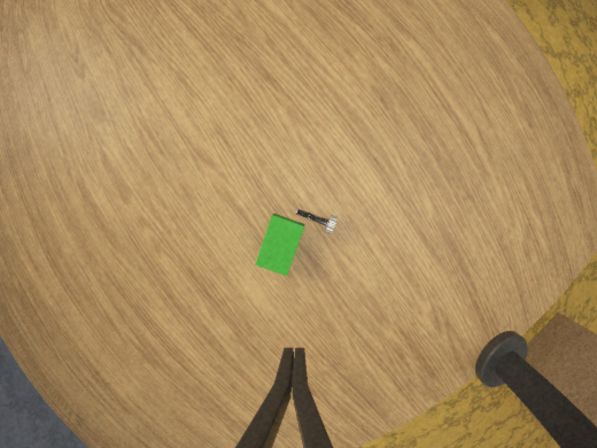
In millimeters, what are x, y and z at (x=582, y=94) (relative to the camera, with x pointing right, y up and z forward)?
(1965, 959, 1078)

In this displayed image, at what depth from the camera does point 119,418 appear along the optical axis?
1.103 ft

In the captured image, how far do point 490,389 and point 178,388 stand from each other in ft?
6.524

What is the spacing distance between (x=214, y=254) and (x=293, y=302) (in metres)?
0.102

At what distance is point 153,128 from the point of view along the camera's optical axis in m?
0.281

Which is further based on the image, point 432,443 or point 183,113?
point 432,443

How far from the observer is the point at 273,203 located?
288mm

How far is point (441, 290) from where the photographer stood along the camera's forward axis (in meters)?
0.294

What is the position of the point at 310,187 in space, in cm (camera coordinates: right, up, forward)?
(1.2, 3.7, 28.5)

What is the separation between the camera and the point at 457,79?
0.264m

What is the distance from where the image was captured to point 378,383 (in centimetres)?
31.0

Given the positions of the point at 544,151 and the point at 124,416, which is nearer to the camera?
the point at 544,151

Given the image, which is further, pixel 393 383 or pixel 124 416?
pixel 124 416

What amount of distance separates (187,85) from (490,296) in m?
0.450

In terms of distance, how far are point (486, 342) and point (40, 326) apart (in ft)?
2.353

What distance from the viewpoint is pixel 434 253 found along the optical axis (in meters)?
0.289

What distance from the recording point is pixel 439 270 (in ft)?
0.955
